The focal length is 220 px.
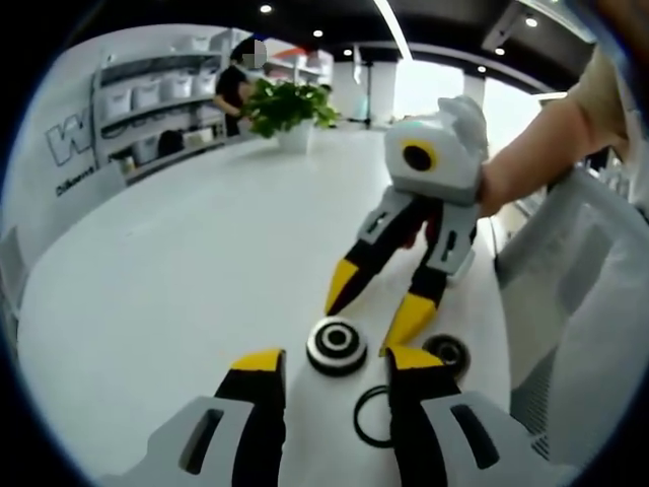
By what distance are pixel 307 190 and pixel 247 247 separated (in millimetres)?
201

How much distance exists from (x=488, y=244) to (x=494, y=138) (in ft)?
16.475

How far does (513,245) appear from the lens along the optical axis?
0.714ft

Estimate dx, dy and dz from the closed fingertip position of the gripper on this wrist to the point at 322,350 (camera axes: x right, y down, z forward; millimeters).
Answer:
(-9, 9, 18)

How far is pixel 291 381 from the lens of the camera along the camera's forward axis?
0.428 feet

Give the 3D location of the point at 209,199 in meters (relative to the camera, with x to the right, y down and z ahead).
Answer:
(-0.257, -0.106, 0.394)

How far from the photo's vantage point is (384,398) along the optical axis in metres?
0.120

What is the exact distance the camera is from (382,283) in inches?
8.38

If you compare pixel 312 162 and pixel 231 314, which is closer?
pixel 231 314

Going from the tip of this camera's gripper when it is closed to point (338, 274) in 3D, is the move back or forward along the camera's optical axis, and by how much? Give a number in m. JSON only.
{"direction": "forward", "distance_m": 0.059}

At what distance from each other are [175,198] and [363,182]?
0.453 meters

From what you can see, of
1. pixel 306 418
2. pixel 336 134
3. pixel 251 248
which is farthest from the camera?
pixel 336 134

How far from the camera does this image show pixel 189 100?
1369 mm

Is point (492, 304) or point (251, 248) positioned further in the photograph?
point (251, 248)

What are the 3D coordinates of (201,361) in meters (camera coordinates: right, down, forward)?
(-0.105, 0.090, 0.133)

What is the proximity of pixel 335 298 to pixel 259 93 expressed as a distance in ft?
2.643

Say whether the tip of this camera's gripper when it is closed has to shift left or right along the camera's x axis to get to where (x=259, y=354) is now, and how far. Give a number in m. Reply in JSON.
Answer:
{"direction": "left", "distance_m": 0.041}

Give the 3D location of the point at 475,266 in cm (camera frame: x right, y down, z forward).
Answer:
(18.5, 2.1, 23.4)

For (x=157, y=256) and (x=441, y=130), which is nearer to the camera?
(x=441, y=130)

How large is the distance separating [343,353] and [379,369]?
35 mm

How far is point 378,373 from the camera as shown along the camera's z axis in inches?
5.37

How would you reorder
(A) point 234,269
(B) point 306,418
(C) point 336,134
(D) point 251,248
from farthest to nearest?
(C) point 336,134, (D) point 251,248, (A) point 234,269, (B) point 306,418

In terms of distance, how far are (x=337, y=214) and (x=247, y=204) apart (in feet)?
0.541

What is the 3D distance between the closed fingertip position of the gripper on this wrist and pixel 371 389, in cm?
4.7

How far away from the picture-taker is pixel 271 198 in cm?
38.3

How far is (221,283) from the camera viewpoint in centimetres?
20.6

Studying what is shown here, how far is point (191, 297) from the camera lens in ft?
0.612
